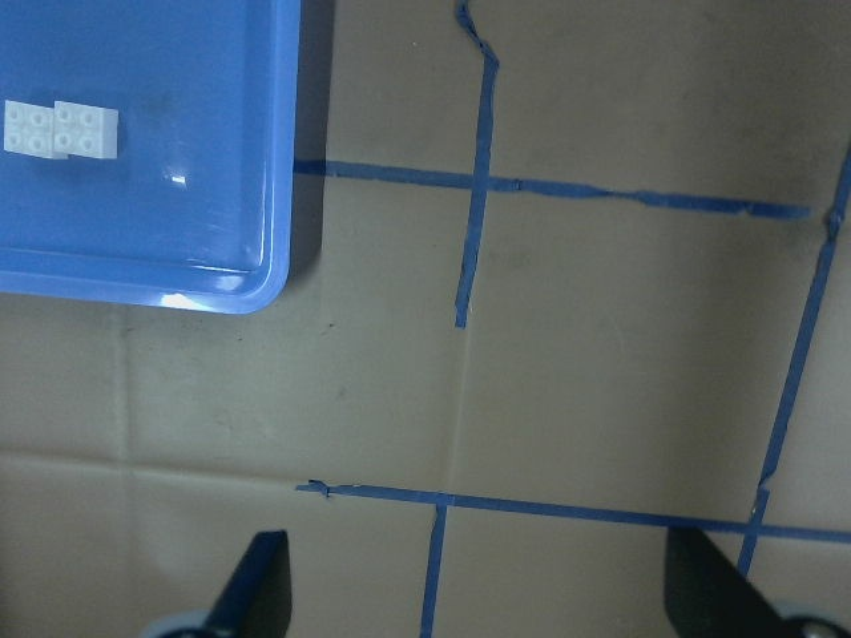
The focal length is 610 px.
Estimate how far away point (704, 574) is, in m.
0.124
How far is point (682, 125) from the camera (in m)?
0.398
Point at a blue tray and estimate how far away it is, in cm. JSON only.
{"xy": [176, 225], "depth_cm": 42.6}
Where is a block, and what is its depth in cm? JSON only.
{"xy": [84, 129], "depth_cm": 39.3}
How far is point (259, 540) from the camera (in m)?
0.137
